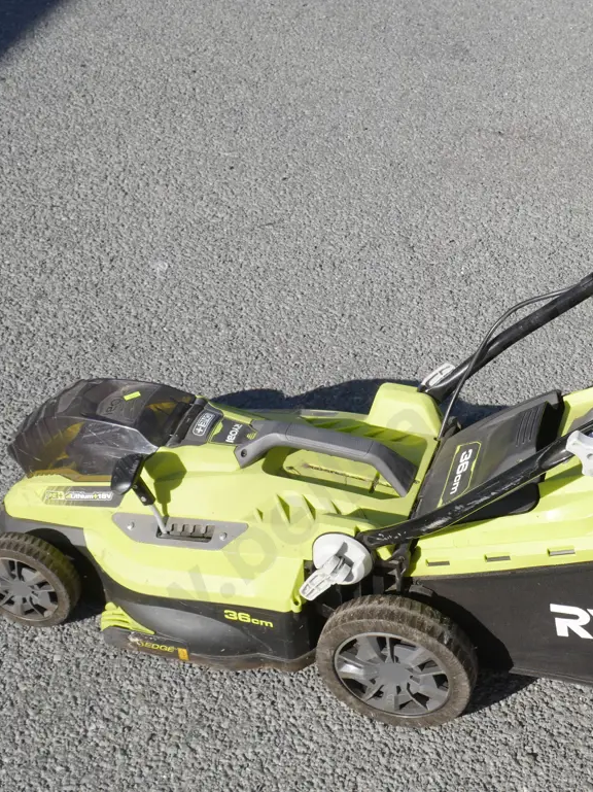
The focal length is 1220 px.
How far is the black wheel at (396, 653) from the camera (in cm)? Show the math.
Endpoints: (315, 660), (477, 660)
True size: about 20.4 cm
Size in the image = 477 - 315 = 162 px
Depth = focal length * true size / size in the image = 1220 * 20.4 / 162 = 153.6 cm
